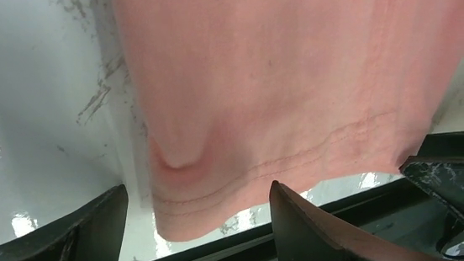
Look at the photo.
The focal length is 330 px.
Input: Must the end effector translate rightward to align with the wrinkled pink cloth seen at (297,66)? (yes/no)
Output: Yes
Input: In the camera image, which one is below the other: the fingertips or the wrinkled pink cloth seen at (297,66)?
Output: The fingertips
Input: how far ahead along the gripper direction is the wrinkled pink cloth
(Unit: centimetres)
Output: 3.9
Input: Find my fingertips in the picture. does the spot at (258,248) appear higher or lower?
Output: Lower
